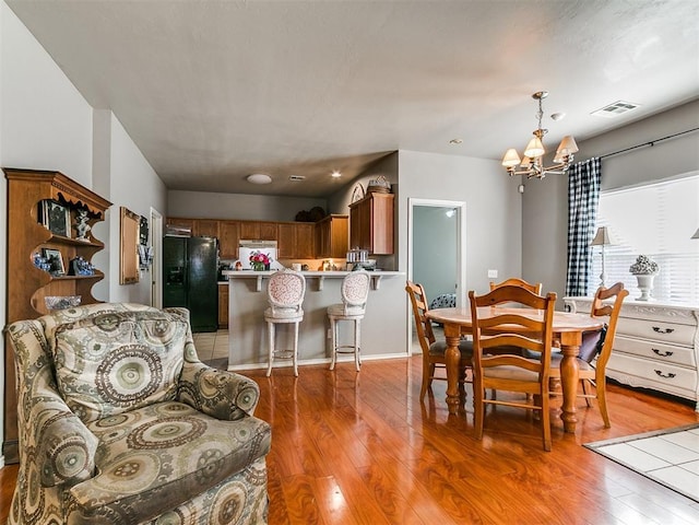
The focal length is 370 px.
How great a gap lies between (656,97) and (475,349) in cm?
292

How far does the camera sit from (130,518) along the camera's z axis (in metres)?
1.12

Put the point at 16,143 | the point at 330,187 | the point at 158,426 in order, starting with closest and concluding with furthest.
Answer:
the point at 158,426
the point at 16,143
the point at 330,187

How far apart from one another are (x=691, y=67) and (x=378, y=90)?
2.36 metres

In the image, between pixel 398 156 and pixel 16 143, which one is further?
pixel 398 156

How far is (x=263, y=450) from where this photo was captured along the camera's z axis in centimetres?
151

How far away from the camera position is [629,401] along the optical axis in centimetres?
315

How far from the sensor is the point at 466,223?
5156 mm

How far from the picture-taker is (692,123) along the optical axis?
3348 millimetres

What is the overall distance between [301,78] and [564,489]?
10.4 feet

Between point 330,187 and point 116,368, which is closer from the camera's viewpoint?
point 116,368

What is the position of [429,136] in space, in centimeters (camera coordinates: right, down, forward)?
(92, -145, 429)

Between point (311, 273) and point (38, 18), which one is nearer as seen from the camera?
point (38, 18)

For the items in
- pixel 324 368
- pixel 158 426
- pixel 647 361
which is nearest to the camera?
pixel 158 426

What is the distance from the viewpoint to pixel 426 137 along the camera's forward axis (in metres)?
4.33

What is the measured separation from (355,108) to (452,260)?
16.1 feet

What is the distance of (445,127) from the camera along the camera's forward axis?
402 centimetres

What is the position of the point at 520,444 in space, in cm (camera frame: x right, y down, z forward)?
(108, 115, 236)

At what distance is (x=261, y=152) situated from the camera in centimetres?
492

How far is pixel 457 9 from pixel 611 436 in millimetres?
2854

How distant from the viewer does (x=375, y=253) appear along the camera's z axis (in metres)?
4.82

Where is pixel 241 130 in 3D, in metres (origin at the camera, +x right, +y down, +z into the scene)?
(-1.19, -1.46, 4.12)

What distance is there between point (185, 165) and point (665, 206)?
595 cm
